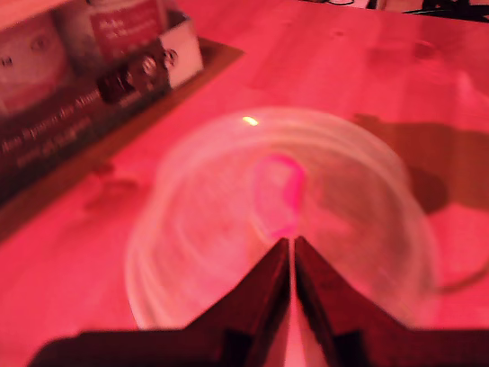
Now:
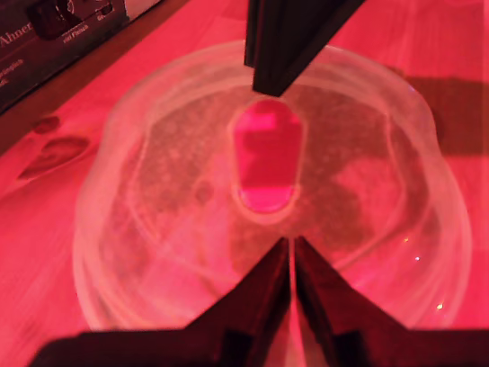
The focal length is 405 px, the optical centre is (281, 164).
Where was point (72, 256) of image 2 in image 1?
[123, 271]
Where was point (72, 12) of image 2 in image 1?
[130, 83]
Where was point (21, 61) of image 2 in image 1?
[87, 118]
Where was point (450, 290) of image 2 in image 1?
[420, 308]
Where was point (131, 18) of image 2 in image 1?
[173, 87]
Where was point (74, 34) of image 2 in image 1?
[129, 99]
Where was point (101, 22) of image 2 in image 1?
[150, 90]
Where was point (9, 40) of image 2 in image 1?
[82, 103]
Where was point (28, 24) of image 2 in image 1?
[97, 92]
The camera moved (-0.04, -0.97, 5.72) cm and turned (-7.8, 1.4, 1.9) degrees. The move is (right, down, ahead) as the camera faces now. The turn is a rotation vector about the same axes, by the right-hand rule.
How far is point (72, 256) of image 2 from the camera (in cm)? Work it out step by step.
In image 1: (123, 271)
Lens distortion: small
With the camera's turn undone = (123, 271) rotated by (7.8, -1.4, -1.9) degrees = (119, 220)
Disparity in x = 119 - 72 = 47 px
Pixels from centre = 119 - 281 = -162 px
Depth = (focal length * move right - pixels from centre * move ahead) / disparity = (405 * (-0.04) - (-162) * 5.72) / 47 = (-16.2 - (-926.64)) / 47 = 910.44 / 47 = 19.4 cm
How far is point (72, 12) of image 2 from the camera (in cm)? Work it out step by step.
In image 1: (130, 83)
Lens distortion: small
With the camera's turn undone = (130, 83) rotated by (7.8, -1.4, -1.9) degrees = (109, 28)
Disparity in x = 109 - 72 = 37 px
Pixels from centre = 109 - 281 = -172 px
Depth = (focal length * move right - pixels from centre * move ahead) / disparity = (405 * (-0.04) - (-172) * 5.72) / 37 = (-16.2 - (-983.84)) / 37 = 967.64 / 37 = 26.2 cm
